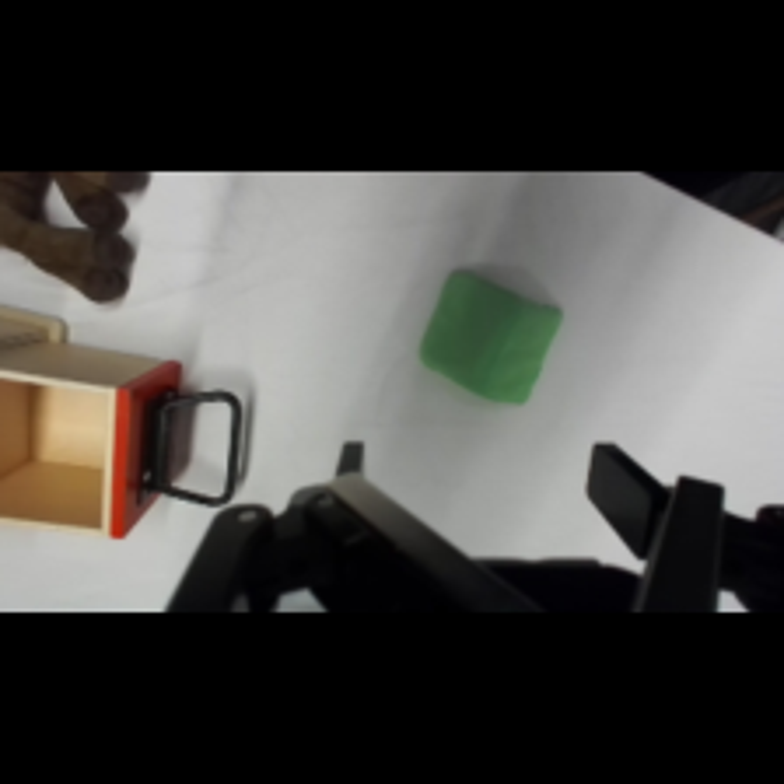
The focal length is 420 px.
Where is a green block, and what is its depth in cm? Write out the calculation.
Position in the image: (484, 337)
Endpoints: (435, 318), (542, 362)
Size in the image = sqrt((542 - 435)^2 + (362 - 318)^2) = 116 px
True size: about 9.2 cm
Depth = focal length * true size / size in the image = 420 * 9.2 / 116 = 33.3 cm
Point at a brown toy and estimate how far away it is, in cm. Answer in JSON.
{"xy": [92, 260], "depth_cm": 31.3}
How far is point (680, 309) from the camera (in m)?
0.34
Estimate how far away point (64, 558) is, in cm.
40.8
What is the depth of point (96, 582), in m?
0.41
